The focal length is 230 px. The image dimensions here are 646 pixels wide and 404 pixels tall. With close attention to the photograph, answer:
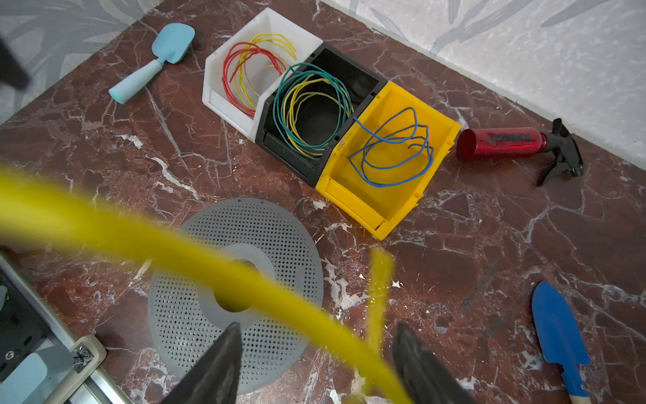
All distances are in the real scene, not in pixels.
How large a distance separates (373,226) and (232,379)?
26.1 centimetres

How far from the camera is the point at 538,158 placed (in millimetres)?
388

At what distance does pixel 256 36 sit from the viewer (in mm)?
371

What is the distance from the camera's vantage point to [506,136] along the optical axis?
34.6 cm

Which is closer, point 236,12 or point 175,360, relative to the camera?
point 175,360

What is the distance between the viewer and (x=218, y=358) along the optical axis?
73 mm

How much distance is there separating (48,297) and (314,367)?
38.5 cm

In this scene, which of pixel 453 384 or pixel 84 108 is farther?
pixel 84 108

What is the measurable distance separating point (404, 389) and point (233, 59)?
1.421ft

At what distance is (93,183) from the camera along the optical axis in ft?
1.224

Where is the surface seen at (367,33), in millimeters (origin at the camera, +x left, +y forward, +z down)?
(-111, 477, -334)

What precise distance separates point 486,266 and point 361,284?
186mm

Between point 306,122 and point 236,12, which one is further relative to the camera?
point 236,12

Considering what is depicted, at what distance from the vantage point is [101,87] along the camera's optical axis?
1.423ft

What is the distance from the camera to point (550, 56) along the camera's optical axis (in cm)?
38.3

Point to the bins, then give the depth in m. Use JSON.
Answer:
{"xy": [352, 201], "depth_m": 0.320}

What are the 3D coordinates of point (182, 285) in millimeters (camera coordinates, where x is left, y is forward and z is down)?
(151, 261, 88)

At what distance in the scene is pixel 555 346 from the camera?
0.965 feet
